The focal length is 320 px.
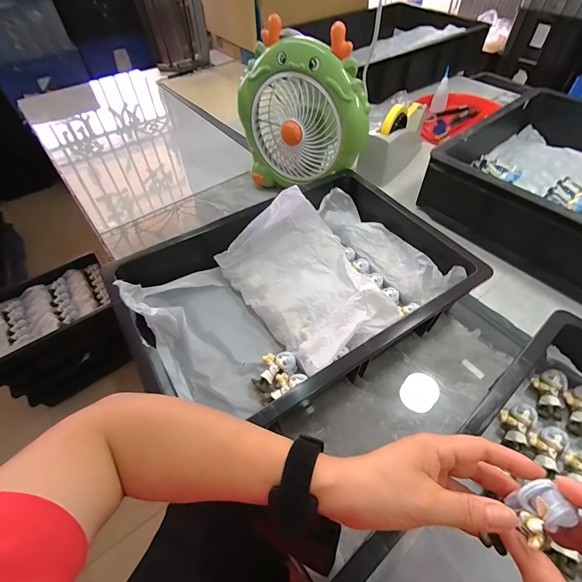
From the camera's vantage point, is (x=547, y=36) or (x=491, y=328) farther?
(x=547, y=36)

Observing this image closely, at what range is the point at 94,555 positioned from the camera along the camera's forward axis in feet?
3.121

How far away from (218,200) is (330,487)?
0.655m

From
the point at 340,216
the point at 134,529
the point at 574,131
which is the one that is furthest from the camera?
the point at 134,529

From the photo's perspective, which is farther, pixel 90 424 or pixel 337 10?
pixel 337 10

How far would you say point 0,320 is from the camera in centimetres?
163.5

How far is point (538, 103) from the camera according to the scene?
702mm

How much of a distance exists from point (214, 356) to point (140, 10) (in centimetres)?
221.0

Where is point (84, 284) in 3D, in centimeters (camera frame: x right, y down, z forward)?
(-111.2, -3.4, 172.9)

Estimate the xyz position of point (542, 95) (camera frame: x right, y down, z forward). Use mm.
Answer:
(542, -422, 691)

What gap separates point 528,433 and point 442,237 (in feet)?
0.897

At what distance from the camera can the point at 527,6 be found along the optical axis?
1793mm

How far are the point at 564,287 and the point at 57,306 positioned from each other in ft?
6.670

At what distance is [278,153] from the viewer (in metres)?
0.656

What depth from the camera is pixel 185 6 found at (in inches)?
43.36

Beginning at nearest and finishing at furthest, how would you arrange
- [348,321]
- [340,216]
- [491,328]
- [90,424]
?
[90,424], [348,321], [491,328], [340,216]

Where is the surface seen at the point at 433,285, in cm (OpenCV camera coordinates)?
(20.8, -0.9, 46.5)

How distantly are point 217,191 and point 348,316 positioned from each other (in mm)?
496

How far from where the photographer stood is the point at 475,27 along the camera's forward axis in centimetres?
101.9

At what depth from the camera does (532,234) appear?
0.516 meters

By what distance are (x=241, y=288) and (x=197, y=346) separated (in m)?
0.119

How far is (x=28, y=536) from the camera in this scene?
0.185 metres

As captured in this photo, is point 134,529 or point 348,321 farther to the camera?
point 134,529
